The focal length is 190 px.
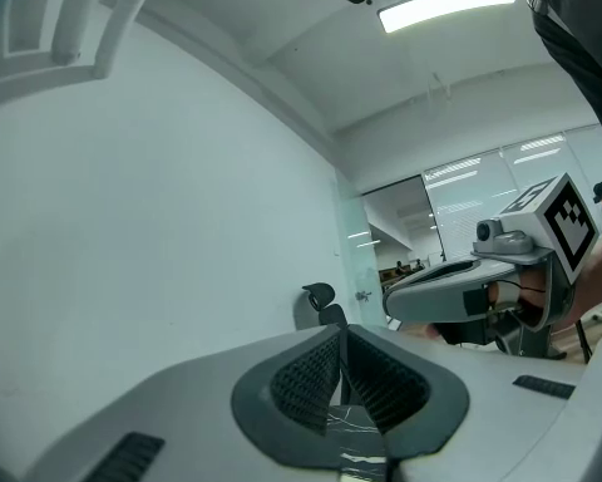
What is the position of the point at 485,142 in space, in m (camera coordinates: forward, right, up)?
(1.559, 2.341, 1.317)

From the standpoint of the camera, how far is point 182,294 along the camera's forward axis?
2.347 feet

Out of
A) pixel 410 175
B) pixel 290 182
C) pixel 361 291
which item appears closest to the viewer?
pixel 290 182

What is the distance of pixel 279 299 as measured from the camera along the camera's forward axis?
1104 mm

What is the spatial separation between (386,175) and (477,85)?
6.857ft

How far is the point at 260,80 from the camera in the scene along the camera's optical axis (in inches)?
57.53

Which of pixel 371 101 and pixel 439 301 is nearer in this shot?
pixel 439 301

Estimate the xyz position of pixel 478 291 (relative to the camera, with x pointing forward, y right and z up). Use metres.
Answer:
(0.094, 0.121, -0.037)

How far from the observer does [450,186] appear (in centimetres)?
183.5

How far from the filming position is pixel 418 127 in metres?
2.122

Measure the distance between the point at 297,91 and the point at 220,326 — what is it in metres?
2.538

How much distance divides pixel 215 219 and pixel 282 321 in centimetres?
67.5

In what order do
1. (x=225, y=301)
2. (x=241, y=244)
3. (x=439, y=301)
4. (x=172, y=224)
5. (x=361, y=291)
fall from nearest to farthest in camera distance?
(x=439, y=301) → (x=172, y=224) → (x=225, y=301) → (x=241, y=244) → (x=361, y=291)

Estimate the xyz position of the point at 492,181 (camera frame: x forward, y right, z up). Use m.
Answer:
(1.513, 2.272, 0.738)

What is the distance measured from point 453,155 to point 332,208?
5.987 ft

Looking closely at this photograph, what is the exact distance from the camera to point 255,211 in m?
1.107

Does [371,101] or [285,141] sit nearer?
[285,141]

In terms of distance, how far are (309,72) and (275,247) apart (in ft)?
7.126

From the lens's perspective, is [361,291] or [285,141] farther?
[361,291]

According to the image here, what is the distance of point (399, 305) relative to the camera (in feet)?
0.440

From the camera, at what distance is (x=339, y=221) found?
1910mm

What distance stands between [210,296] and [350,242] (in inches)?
59.59

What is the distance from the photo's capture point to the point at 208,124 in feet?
3.035
